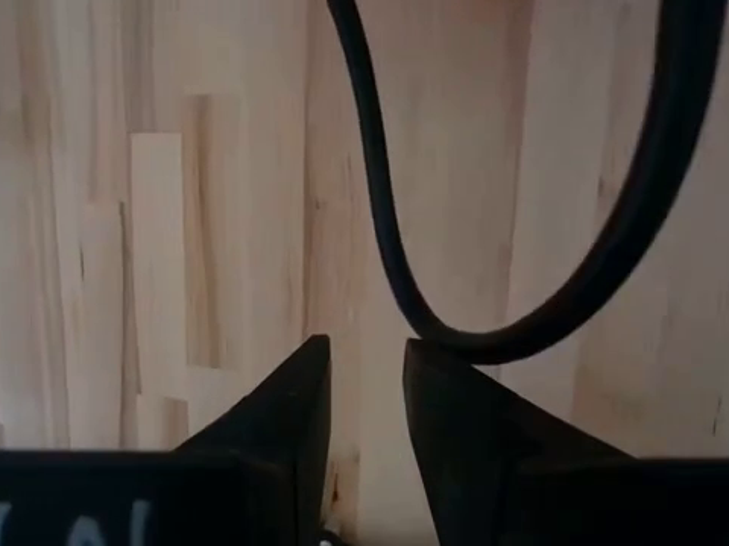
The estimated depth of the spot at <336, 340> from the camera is 34.9 cm.
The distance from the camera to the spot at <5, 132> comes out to 36.9 cm.
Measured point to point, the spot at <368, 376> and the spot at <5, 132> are 34.3 cm apart.
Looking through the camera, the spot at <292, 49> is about 32.3 cm away.
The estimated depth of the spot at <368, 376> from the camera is 35.0 cm.
